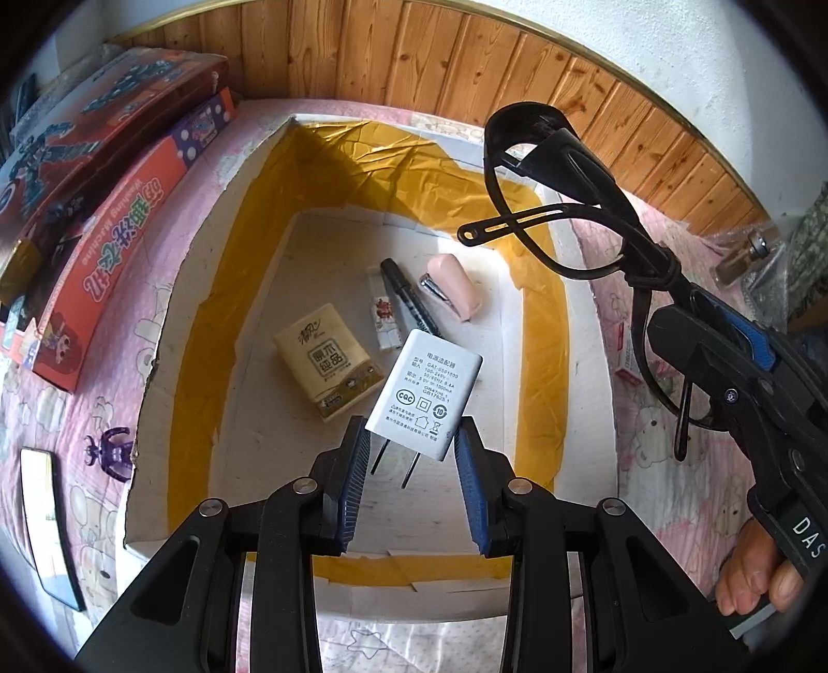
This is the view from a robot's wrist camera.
1. If the white power adapter at pixel 427,391 and the black pen at pixel 392,272 swapped places, would the white power adapter at pixel 427,391 end up farther from the camera than it is now?
yes
2. If you spun the picture half a turn, which of the white power adapter at pixel 427,391 or the black pen at pixel 392,272 would sit higher in the frame?
the white power adapter
